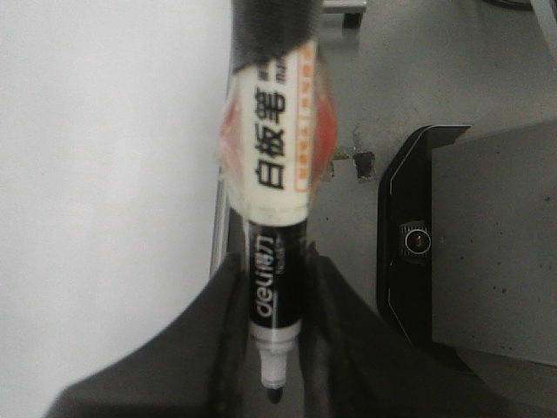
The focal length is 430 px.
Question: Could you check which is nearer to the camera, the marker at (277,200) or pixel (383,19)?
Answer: The marker at (277,200)

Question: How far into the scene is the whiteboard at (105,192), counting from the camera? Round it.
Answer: Approximately 31 centimeters

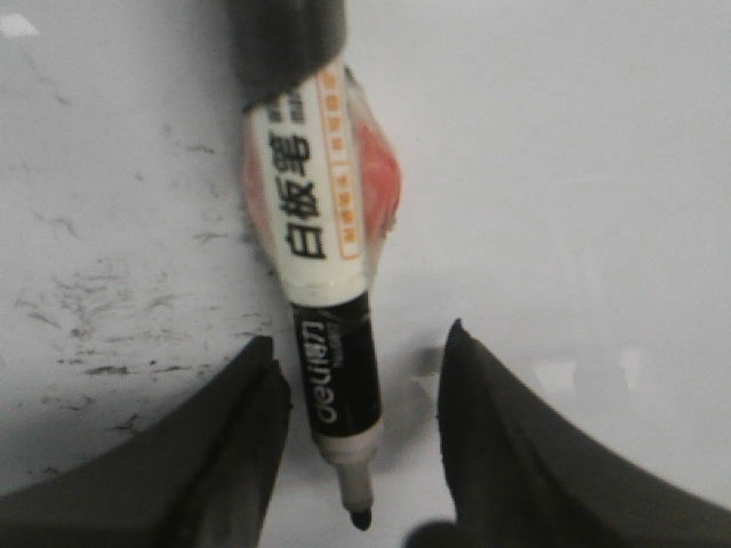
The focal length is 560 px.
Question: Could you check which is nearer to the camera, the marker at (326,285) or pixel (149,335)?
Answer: The marker at (326,285)

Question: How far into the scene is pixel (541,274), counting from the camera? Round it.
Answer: Approximately 13 centimeters

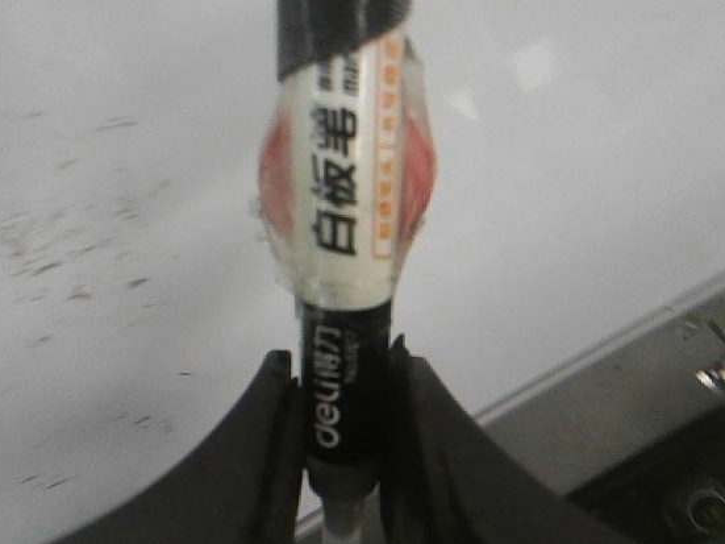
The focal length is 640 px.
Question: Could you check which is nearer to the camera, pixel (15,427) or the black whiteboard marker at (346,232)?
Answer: The black whiteboard marker at (346,232)

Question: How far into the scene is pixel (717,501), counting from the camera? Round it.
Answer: Approximately 84 centimeters

